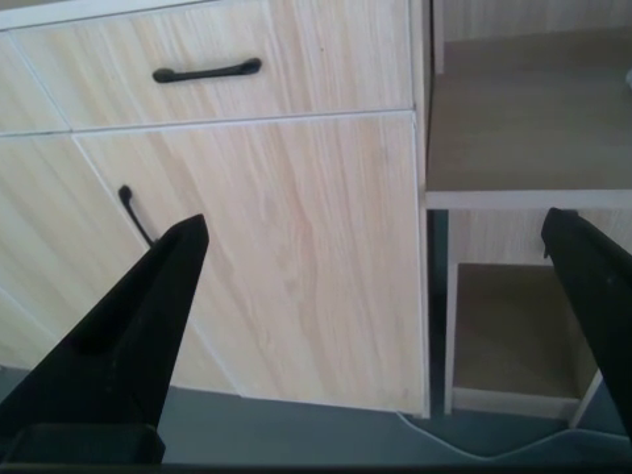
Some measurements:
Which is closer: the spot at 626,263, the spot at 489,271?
spot at 626,263
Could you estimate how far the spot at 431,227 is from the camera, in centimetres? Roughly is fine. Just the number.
56
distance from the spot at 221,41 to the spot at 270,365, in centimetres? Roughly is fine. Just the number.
57
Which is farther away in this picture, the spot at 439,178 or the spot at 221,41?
spot at 439,178
